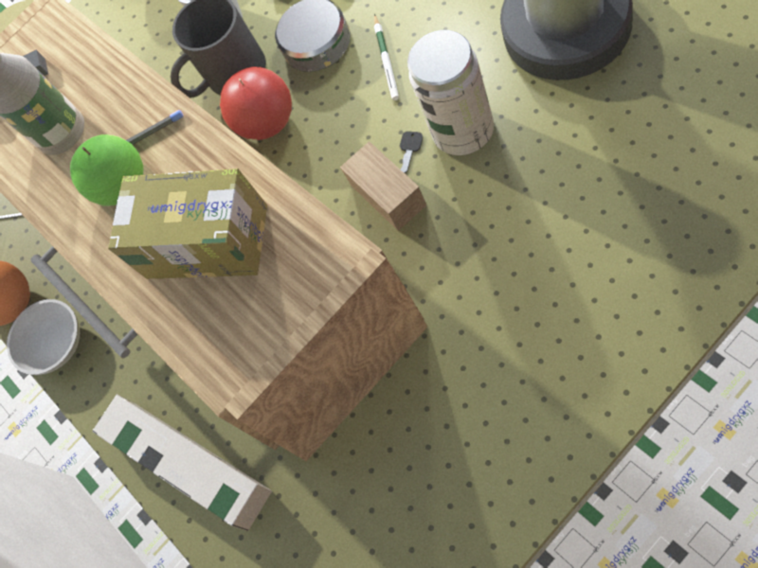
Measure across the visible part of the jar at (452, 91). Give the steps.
Actual size: about 6.5 cm
Endpoints: (419, 103), (482, 82)
Size in pixels = sqrt((482 - 419)^2 + (103 - 82)^2) = 66 px
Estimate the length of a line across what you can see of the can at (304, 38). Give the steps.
Actual size: about 8.2 cm
Endpoints: (281, 50), (344, 19)
Size in pixels = sqrt((344 - 281)^2 + (50 - 19)^2) = 70 px
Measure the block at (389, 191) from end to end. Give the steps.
Actual size: about 9.0 cm
Endpoints: (354, 155), (414, 216)
Size in pixels = sqrt((414 - 354)^2 + (216 - 155)^2) = 86 px
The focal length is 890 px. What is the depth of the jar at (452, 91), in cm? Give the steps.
Distance = focal length * actual size / size in pixels = 890 * 6.5 / 66 = 87.7 cm
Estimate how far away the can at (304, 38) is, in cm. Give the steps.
Distance = focal length * actual size / size in pixels = 890 * 8.2 / 70 = 104.3 cm
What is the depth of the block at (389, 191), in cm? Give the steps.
Distance = focal length * actual size / size in pixels = 890 * 9.0 / 86 = 93.1 cm
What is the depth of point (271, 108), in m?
0.967
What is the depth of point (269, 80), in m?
0.970
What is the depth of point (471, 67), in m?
0.837
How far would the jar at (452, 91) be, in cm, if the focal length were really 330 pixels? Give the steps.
Distance = focal length * actual size / size in pixels = 330 * 6.5 / 66 = 32.5 cm
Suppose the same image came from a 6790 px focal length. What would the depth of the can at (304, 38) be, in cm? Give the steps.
Distance = focal length * actual size / size in pixels = 6790 * 8.2 / 70 = 795.4 cm
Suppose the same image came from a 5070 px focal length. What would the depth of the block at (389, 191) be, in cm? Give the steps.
Distance = focal length * actual size / size in pixels = 5070 * 9.0 / 86 = 530.6 cm
